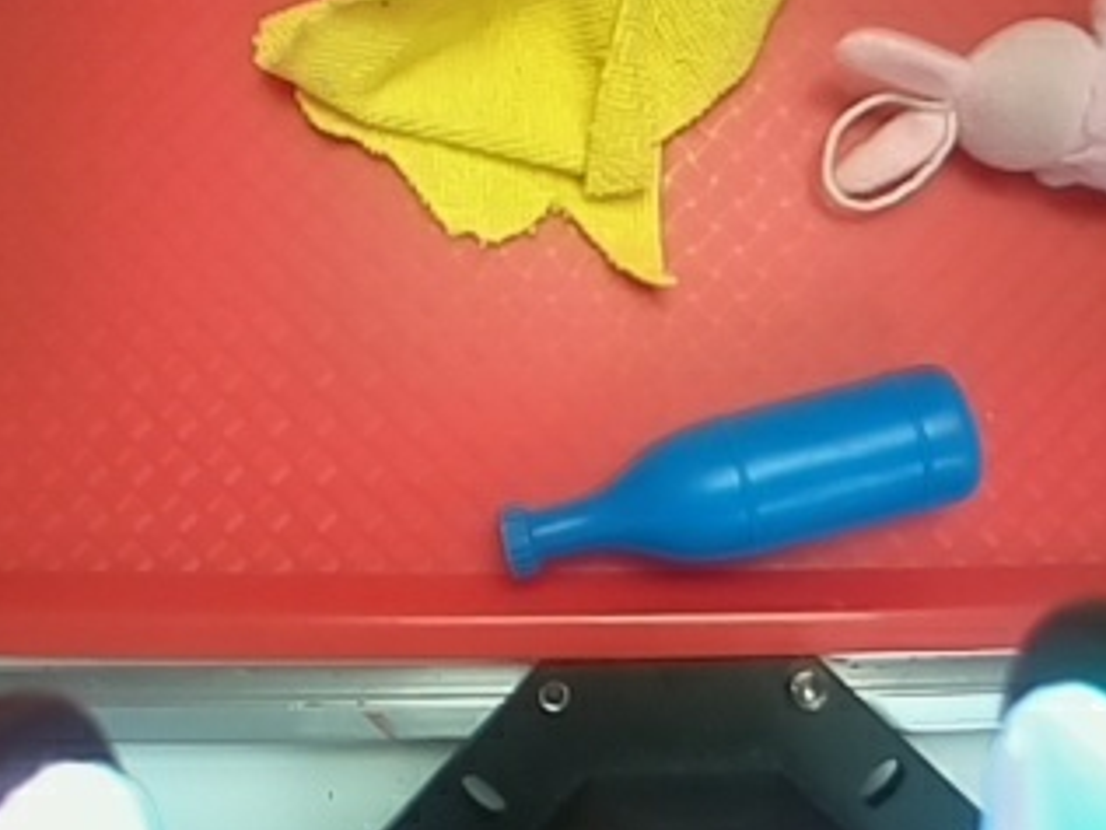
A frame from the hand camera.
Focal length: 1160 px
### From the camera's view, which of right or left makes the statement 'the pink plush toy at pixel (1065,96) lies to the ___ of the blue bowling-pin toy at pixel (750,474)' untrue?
left

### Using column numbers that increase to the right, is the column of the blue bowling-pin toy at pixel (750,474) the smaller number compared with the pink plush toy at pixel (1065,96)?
yes

